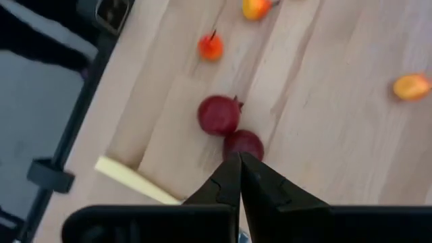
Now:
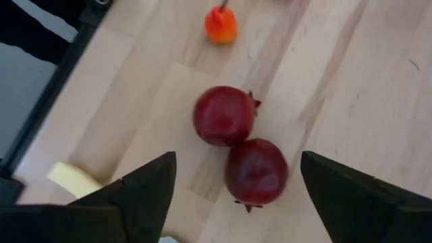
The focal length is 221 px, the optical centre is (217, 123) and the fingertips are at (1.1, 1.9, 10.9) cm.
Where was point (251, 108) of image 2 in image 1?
[237, 110]
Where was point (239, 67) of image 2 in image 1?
[226, 76]
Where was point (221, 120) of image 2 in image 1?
[216, 120]
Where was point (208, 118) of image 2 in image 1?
[207, 119]
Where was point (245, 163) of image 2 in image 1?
[235, 147]
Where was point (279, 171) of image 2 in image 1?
[258, 150]
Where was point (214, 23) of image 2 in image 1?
[207, 48]
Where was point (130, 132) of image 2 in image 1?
[150, 128]
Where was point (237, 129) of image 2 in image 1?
[228, 126]
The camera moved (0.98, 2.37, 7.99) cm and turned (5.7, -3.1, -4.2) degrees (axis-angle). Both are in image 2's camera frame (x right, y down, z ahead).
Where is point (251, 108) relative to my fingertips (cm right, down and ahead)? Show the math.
In image 1: (237, 110)
Lens distortion: small
Corrected for the turn = (237, 110) rotated by (-5.7, 3.1, 4.2) degrees = (249, 134)
Parallax in y = 134 − 108 = 26 px
Pixels from centre = 134 − 123 = 11 px
Depth = (focal length × move down − pixels from centre × move ahead) / parallax = (221 × 2.37 − 11 × 7.99) / 26 = (523.77 − 87.89) / 26 = 435.88 / 26 = 16.8 cm
Right of the camera = (x − centre x) × depth / focal length = (251 − 217) × 16.8 / 221 = 2.6 cm
Down from the camera = (y − centre y) × depth / focal length = (108 − 123) × 16.8 / 221 = -1.1 cm
Offset = (right, down, depth) − fingertips = (2.6, -1.1, 16.8) − (1.1, 1.9, 10.9) = (1.5, -3.0, 5.9) cm
Is that point where the fingertips would close? no
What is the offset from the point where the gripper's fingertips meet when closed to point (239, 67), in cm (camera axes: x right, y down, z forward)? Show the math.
In image 1: (226, 76)
Lens distortion: small
Corrected for the turn = (226, 76) rotated by (-5.7, 3.1, 4.2) degrees = (240, 100)
Parallax in y = 100 − 67 = 33 px
Pixels from centre = 100 − 123 = -23 px
Depth = (focal length × move down − pixels from centre × move ahead) / parallax = (221 × 2.37 − (-23) × 7.99) / 33 = (523.77 − (-183.77)) / 33 = 707.54 / 33 = 21.4 cm
Right of the camera = (x − centre x) × depth / focal length = (239 − 217) × 21.4 / 221 = 2.1 cm
Down from the camera = (y − centre y) × depth / focal length = (67 − 123) × 21.4 / 221 = -5.4 cm
Offset = (right, down, depth) − fingertips = (2.1, -5.4, 21.4) − (1.1, 1.9, 10.9) = (1.0, -7.3, 10.5) cm
Is that point where the fingertips would close? no
